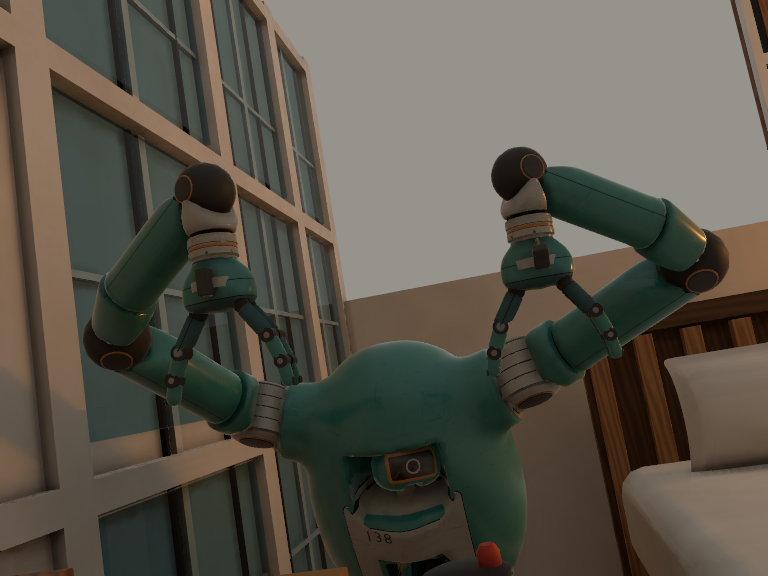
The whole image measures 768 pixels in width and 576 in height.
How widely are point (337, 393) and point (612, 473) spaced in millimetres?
1472

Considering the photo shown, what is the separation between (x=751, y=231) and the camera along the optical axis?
289.0 cm

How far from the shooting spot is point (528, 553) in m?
2.930

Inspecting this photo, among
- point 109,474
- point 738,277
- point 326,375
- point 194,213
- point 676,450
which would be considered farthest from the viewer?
point 738,277

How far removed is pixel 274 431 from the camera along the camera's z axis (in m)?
1.187

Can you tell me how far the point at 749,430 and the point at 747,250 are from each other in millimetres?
1262

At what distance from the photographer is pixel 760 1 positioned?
295.6cm

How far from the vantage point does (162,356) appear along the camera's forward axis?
103.2 cm

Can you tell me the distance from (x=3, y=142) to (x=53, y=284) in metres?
0.246

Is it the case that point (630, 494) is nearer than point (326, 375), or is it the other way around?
point (630, 494)

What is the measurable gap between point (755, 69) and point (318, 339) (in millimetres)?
2162

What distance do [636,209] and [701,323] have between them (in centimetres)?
167.5

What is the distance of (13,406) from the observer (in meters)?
1.054

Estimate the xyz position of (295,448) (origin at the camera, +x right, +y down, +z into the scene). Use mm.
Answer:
(-152, 276, 1195)

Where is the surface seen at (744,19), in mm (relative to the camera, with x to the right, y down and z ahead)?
(1536, -1144, 2962)

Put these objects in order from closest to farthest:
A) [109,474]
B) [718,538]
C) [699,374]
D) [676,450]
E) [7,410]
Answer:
[7,410]
[109,474]
[718,538]
[699,374]
[676,450]

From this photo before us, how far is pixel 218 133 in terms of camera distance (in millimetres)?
2041

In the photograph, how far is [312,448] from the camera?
1182 mm

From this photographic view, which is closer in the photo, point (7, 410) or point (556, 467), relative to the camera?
point (7, 410)

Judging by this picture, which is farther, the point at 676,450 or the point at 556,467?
the point at 556,467

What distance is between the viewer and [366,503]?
3.861 feet

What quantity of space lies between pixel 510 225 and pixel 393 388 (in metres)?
0.387

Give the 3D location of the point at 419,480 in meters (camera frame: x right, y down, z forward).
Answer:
(0.057, 0.308, 1.113)
